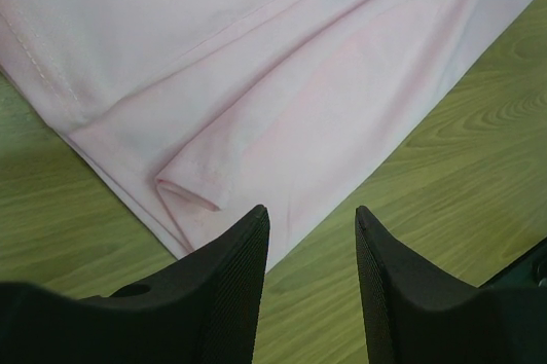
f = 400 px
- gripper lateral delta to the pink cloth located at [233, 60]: left: 5.4 cm
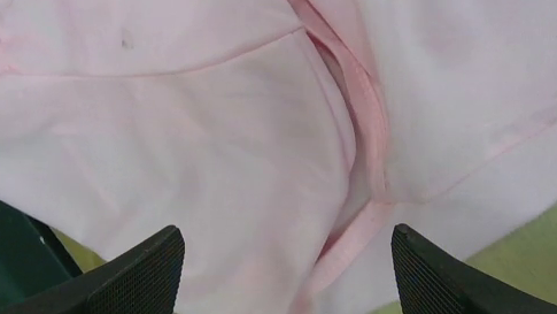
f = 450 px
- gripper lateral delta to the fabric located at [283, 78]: left: 0.3 cm
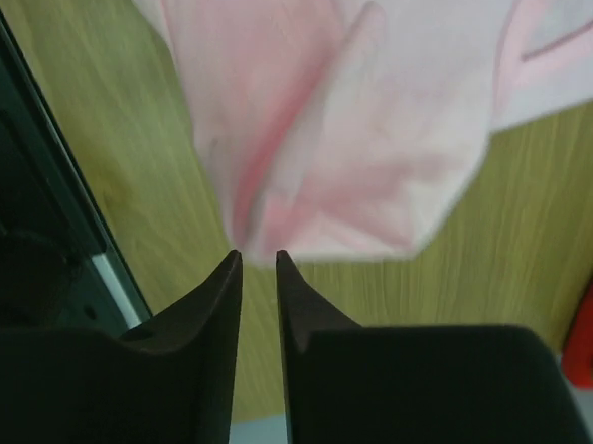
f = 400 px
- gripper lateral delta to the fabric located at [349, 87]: right: 4.8 cm
